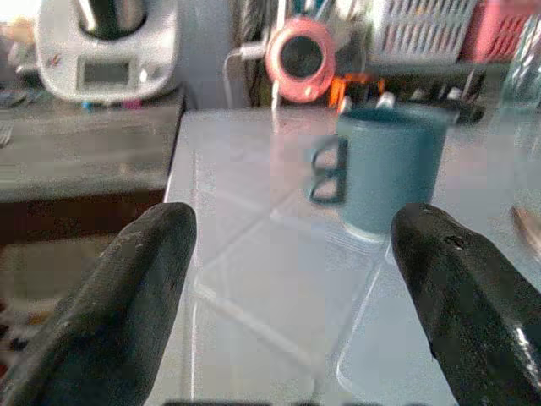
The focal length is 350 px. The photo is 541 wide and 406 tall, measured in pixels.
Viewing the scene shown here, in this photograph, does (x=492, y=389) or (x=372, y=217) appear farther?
(x=372, y=217)

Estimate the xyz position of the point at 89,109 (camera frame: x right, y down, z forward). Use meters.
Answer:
(-0.372, -0.188, 0.690)

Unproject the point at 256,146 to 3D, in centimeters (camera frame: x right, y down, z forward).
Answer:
(-2.2, -7.7, 47.6)

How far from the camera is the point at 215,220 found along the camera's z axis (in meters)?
0.291

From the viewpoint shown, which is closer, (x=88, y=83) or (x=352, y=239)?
(x=352, y=239)

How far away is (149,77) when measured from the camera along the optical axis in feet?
2.302

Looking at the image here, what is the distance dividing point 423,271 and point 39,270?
3.430 feet

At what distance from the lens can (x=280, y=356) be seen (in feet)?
0.548

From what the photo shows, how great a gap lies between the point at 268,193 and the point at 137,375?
0.278 meters

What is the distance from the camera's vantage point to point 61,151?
46.4 centimetres

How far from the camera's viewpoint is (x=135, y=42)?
72.1 cm

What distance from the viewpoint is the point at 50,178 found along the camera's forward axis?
0.387 m

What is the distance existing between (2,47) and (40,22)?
21.8cm

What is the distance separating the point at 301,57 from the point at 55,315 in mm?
657

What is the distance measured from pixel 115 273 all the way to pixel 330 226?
0.761ft

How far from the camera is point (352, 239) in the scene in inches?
10.37

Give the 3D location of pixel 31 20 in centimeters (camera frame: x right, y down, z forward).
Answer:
(-58.0, -43.7, 82.1)

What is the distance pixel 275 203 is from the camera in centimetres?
31.8

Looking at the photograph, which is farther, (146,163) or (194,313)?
(146,163)

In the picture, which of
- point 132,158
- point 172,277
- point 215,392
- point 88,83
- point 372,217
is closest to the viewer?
point 172,277

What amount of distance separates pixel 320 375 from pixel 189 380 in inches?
2.36

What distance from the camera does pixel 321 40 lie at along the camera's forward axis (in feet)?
2.056

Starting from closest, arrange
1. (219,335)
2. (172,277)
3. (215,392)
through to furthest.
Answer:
1. (172,277)
2. (215,392)
3. (219,335)
